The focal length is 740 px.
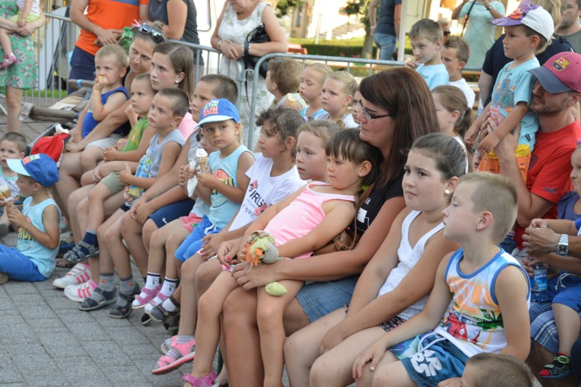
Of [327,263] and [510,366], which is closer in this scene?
[510,366]

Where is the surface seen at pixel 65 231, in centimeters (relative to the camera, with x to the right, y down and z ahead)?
(-201, 34, 661)

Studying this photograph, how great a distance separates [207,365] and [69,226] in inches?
131

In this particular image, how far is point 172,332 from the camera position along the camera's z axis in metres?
4.79

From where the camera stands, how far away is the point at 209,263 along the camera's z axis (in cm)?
405

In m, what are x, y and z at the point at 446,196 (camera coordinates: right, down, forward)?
(0.66, 0.01, 3.14)

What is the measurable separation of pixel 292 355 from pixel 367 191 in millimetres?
887

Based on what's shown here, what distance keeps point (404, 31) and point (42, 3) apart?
8.29 meters

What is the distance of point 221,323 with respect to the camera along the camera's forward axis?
3666mm

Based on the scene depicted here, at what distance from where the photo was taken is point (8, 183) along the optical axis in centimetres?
655

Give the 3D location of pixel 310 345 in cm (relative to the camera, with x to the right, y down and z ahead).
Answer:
(9, 67, 324)

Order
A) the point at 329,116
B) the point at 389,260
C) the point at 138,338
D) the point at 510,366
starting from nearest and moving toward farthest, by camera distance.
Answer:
the point at 510,366 → the point at 389,260 → the point at 138,338 → the point at 329,116

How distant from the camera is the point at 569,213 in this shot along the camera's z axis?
3.52 meters

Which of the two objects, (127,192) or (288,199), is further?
(127,192)

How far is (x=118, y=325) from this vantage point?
4.93m

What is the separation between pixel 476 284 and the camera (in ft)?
9.23

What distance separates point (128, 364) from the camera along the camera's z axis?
4.33 meters

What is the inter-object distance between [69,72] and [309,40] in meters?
26.4

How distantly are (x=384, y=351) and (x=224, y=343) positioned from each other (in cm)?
100

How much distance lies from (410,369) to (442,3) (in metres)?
11.0

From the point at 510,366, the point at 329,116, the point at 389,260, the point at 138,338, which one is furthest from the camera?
the point at 329,116

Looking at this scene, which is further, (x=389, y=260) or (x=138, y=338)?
(x=138, y=338)

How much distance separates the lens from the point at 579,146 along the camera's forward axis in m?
3.44
